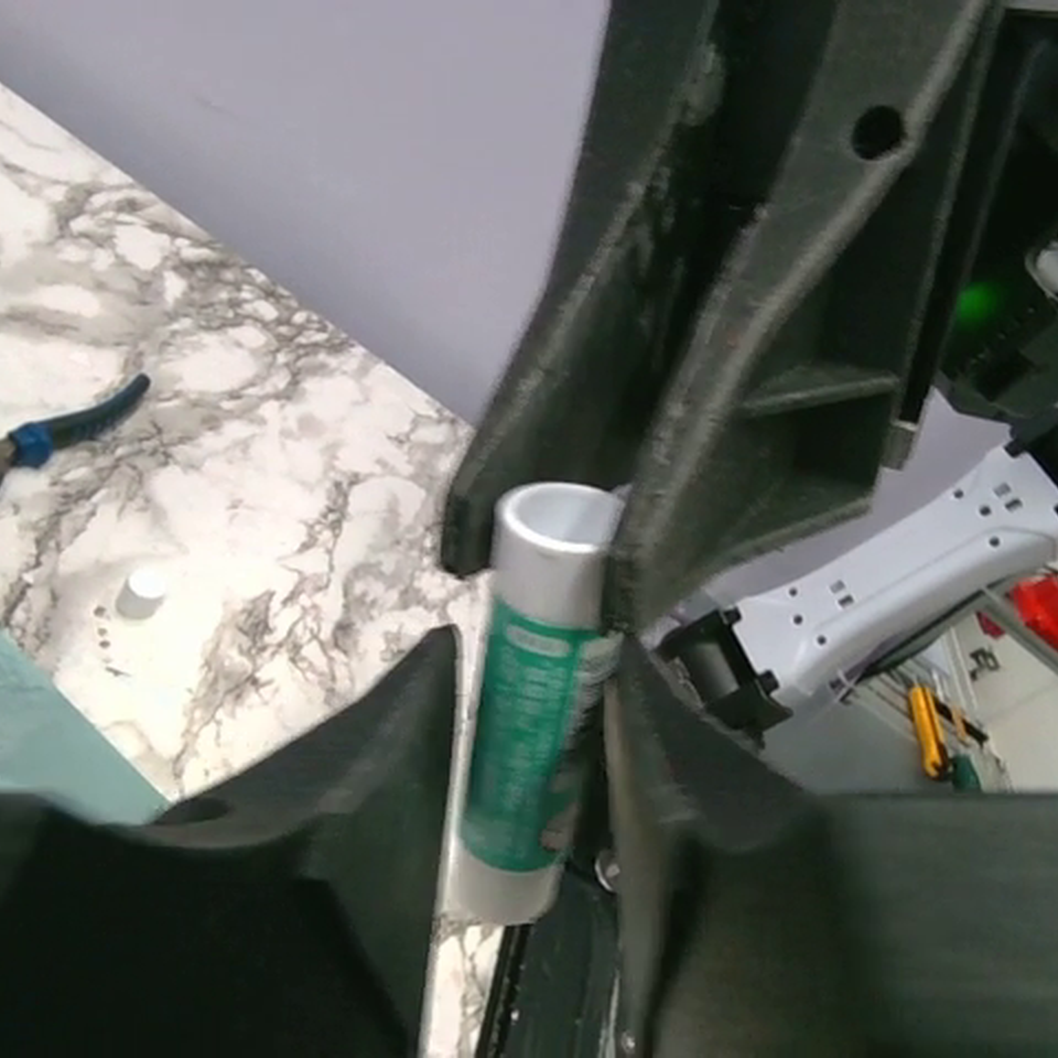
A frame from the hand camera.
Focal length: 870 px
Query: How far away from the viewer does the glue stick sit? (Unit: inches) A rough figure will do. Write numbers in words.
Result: Five inches
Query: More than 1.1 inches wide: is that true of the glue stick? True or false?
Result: False
